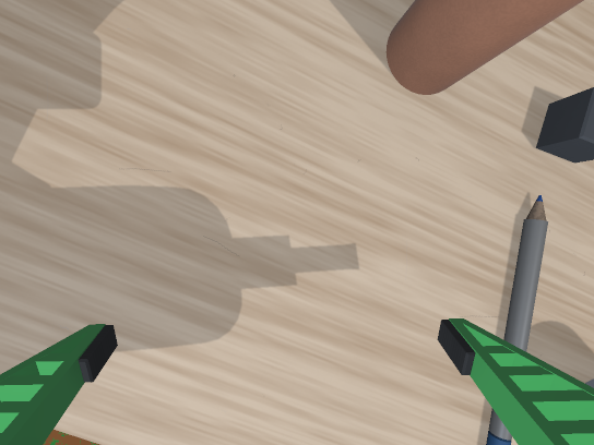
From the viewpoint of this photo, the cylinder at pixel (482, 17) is 9.7 cm away.
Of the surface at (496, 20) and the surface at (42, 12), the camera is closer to the surface at (496, 20).
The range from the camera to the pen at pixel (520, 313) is 14.5 cm.
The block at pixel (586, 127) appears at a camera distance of 13.4 cm.
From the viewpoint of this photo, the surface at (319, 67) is 13.7 cm away.
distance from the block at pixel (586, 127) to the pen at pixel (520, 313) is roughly 7.9 cm
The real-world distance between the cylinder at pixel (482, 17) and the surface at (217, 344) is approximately 14.0 cm.
